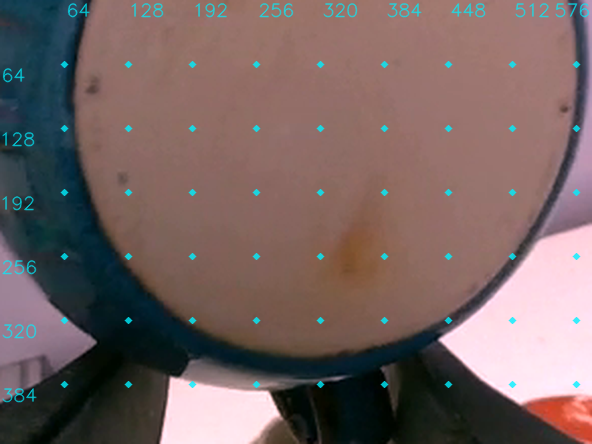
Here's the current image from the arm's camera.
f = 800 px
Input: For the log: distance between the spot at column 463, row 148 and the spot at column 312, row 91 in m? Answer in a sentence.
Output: They're about 0.020 m apart.
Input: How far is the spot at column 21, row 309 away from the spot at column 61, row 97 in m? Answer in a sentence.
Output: They're about 0.728 m apart.
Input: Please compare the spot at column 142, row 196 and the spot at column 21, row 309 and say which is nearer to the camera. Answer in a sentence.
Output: The spot at column 142, row 196 is in front.
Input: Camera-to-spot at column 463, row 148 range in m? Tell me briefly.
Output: About 0.093 m from the camera.
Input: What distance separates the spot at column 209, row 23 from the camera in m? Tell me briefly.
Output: Around 0.082 m.
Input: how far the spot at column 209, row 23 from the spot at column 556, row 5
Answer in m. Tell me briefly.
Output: Around 0.040 m, point to point.
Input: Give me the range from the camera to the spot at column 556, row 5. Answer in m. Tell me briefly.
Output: Estimated at 0.091 m.
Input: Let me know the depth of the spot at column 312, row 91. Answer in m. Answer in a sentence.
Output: The camera is 0.087 m from the spot at column 312, row 91.
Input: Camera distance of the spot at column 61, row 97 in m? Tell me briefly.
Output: Roughly 0.081 m.
